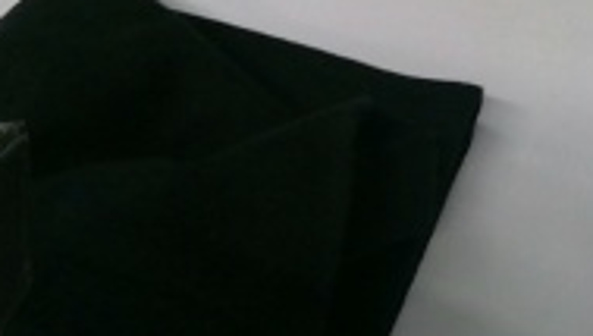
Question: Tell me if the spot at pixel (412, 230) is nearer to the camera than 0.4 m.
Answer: Yes.

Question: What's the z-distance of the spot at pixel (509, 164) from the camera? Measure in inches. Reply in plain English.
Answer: In camera coordinates, the spot at pixel (509, 164) has a depth of 7.7 in.

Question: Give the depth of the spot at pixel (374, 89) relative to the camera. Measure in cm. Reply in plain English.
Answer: The depth of the spot at pixel (374, 89) is 20.7 cm.

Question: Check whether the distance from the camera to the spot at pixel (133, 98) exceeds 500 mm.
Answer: No.

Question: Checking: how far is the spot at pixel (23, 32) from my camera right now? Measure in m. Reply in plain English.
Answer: The camera sees the spot at pixel (23, 32) at a depth of 0.211 m.

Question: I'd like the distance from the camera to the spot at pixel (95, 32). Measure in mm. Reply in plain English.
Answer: The estimated depth of the spot at pixel (95, 32) from the camera is 207 mm.

